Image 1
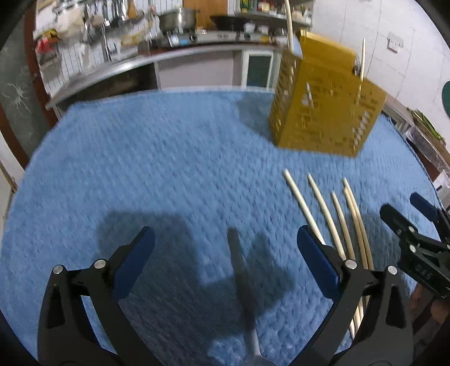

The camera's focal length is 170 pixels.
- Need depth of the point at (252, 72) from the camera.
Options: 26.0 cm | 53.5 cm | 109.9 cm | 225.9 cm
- 109.9 cm
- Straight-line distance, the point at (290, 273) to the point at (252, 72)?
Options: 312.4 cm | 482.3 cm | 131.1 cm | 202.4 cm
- 131.1 cm
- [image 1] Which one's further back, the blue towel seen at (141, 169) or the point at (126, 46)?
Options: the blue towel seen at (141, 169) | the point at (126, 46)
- the point at (126, 46)
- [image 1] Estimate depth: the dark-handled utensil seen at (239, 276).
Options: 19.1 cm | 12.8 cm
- 12.8 cm
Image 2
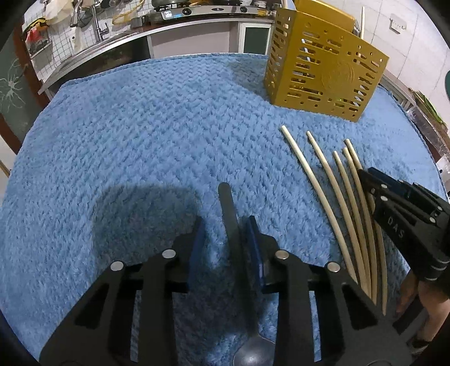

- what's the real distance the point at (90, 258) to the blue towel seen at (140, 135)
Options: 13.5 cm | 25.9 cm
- 13.5 cm
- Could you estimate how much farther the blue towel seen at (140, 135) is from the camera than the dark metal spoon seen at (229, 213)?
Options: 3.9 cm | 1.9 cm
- 3.9 cm
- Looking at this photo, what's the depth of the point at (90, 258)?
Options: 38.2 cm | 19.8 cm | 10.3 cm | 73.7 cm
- 10.3 cm
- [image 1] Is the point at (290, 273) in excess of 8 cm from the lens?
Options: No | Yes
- Yes
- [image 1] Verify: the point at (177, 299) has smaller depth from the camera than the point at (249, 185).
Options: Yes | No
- Yes
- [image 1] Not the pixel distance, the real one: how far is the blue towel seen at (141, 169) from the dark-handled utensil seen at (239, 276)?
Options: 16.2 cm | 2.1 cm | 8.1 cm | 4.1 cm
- 16.2 cm
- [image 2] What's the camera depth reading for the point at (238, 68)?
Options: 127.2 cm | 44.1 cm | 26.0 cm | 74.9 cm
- 26.0 cm
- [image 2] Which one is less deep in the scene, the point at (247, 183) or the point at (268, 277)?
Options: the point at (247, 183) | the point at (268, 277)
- the point at (268, 277)
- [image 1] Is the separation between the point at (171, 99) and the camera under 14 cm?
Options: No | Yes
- No
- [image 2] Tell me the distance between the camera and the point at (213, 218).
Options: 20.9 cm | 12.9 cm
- 12.9 cm
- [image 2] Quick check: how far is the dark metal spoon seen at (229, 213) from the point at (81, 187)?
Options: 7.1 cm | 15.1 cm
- 15.1 cm
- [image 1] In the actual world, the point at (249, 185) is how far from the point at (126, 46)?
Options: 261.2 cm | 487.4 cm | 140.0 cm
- 140.0 cm
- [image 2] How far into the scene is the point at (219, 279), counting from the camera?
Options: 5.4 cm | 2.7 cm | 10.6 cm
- 10.6 cm
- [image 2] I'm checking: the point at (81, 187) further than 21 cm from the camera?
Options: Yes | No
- No
